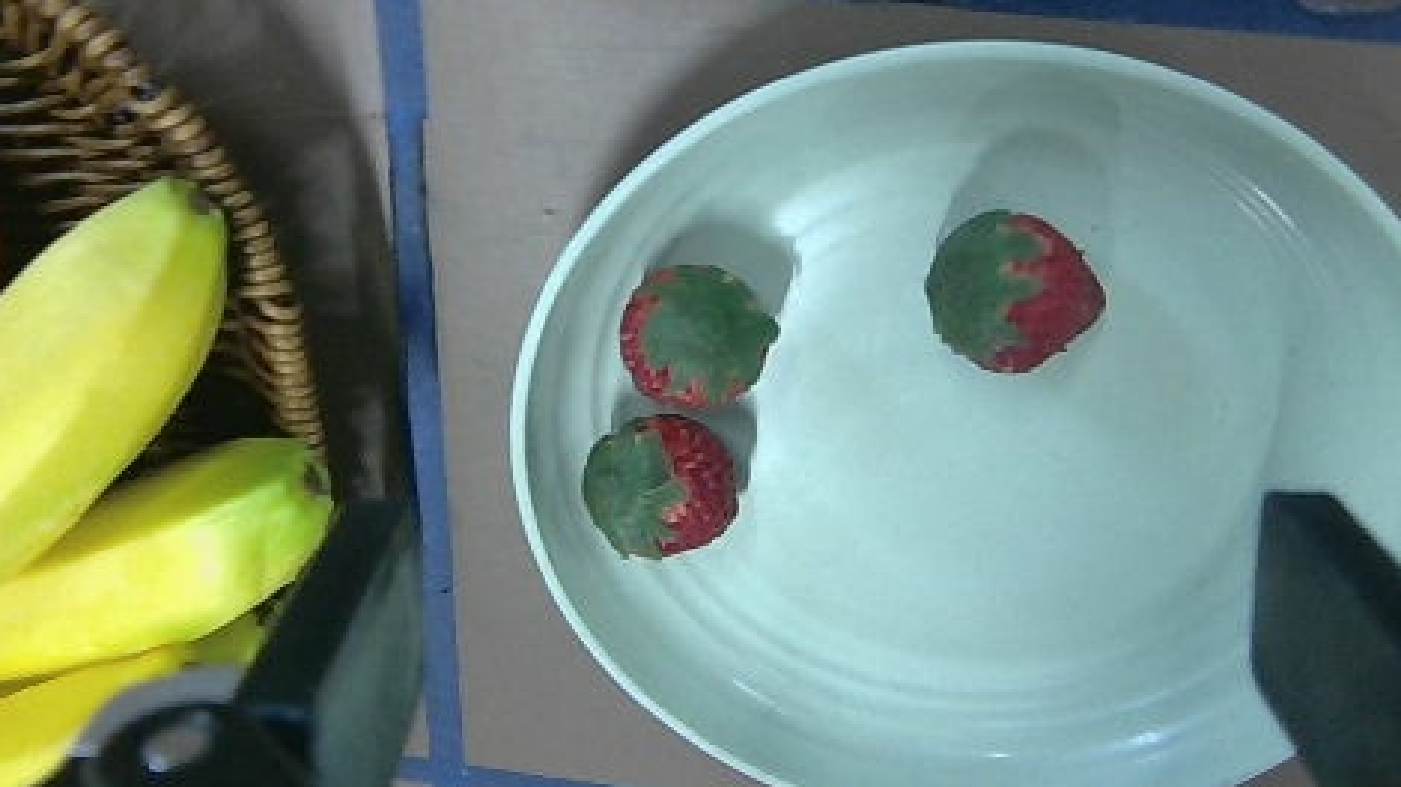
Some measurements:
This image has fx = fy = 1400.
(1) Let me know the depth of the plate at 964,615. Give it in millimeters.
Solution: ~327 mm
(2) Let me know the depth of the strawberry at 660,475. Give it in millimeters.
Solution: ~293 mm
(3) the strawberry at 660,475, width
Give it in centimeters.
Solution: ~3.2 cm
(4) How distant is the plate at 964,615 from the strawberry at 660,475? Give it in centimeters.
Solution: ~8.8 cm
